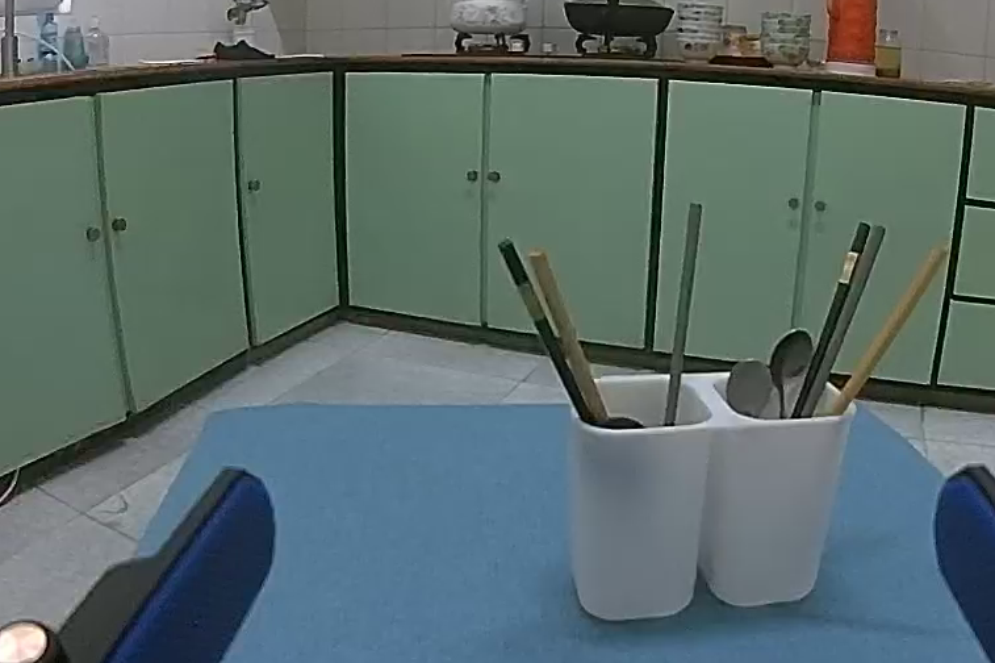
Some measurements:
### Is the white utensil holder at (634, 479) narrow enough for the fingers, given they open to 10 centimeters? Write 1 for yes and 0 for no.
1

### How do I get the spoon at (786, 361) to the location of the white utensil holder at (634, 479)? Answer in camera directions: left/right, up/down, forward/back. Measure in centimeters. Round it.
left: 9 centimeters, down: 5 centimeters, back: 7 centimeters

